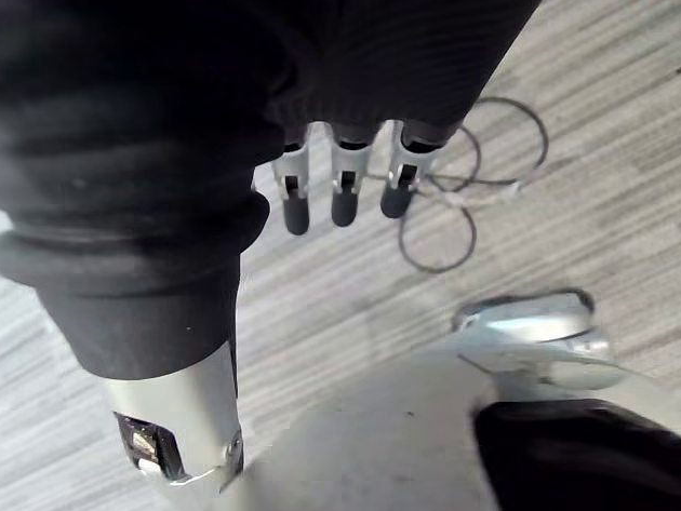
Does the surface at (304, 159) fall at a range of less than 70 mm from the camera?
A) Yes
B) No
B) No
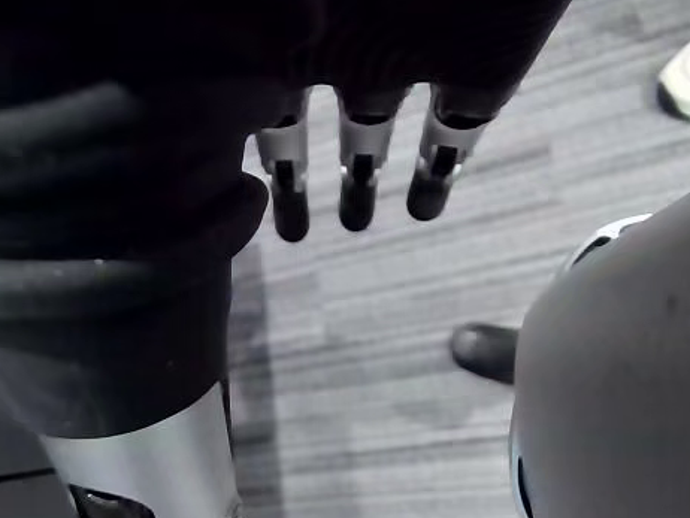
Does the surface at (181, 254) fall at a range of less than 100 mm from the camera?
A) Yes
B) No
A) Yes
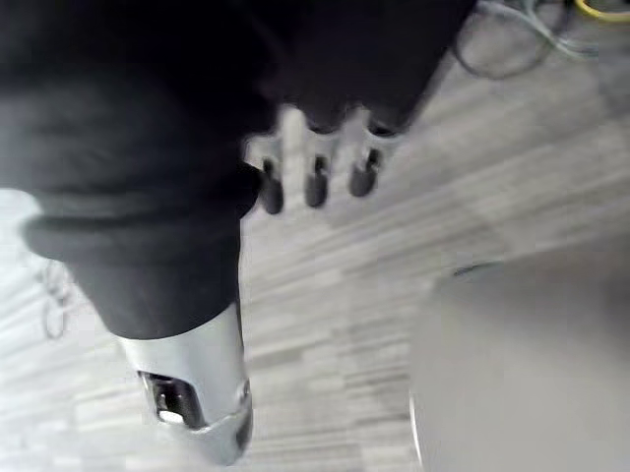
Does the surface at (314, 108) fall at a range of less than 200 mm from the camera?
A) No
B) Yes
B) Yes
